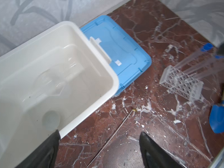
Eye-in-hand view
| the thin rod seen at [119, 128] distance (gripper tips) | 28 centimetres. |
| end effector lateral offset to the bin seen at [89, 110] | Left by 2 centimetres. |
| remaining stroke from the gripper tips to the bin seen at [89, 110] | 9 centimetres. |
